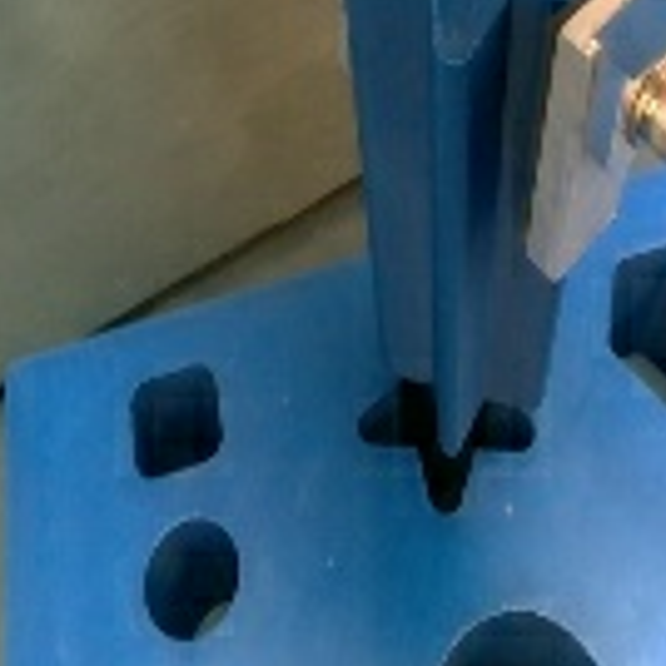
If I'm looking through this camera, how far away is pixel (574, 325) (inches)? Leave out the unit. 8.4
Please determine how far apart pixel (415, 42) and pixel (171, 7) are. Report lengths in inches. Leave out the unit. 6.5
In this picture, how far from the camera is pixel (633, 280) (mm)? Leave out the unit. 230
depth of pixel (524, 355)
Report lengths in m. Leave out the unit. 0.166
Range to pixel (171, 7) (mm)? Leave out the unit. 266
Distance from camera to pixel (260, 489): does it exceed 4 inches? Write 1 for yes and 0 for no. 1
